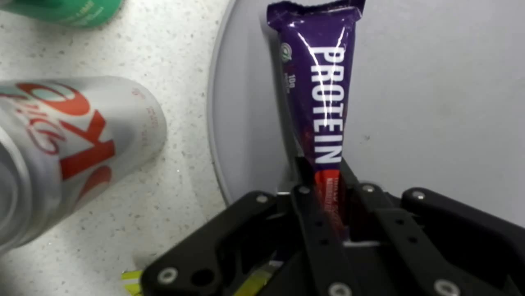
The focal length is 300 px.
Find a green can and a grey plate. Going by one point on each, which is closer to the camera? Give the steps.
Green can: at (84, 13), depth ≈ 14.9 cm
Grey plate: at (434, 138), depth ≈ 17.4 cm
Comparison: 14.9 < 17.4
Closer to the camera: green can
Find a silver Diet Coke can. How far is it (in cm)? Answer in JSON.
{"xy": [83, 124], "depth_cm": 11.0}
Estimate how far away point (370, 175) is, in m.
0.182
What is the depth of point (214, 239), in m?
0.096
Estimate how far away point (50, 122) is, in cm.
9.8
